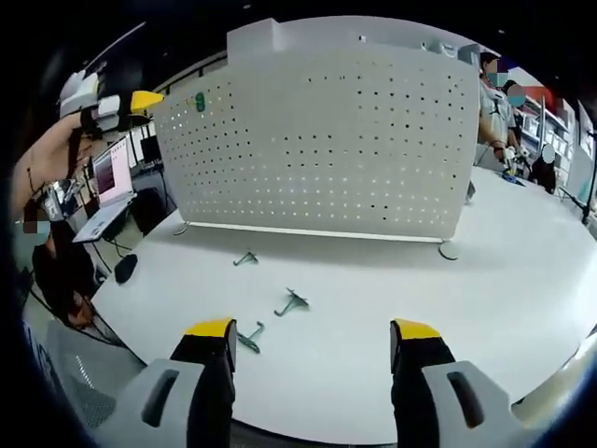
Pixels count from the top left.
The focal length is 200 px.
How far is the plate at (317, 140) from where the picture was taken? About 311 mm.
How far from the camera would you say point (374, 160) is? About 308 mm.
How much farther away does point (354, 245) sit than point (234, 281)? About 57 mm.
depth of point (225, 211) About 449 mm.
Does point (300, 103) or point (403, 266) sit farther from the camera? Point (403, 266).
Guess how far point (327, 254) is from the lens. About 371 mm.
